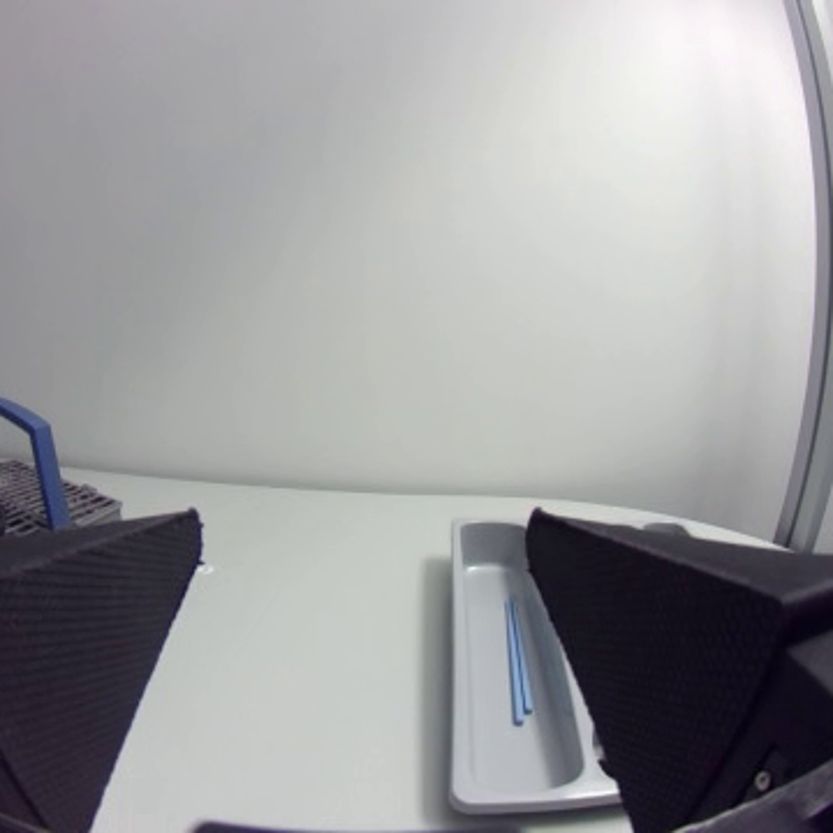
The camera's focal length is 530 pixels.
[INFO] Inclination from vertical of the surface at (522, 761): 89 deg
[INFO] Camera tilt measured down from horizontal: 14 deg
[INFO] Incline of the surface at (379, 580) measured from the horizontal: 0 deg
